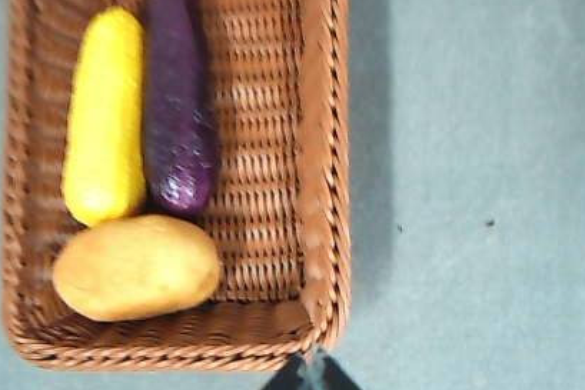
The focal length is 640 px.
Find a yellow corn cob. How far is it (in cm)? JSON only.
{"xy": [106, 119], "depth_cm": 36.6}
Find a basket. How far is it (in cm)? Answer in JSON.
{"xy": [321, 119], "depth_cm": 34.1}
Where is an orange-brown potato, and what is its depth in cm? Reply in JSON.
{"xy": [139, 267], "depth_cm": 33.4}
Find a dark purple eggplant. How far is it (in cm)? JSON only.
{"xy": [180, 83], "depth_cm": 36.8}
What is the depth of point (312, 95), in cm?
36.1
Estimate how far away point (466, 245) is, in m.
0.381
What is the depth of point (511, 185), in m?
0.379
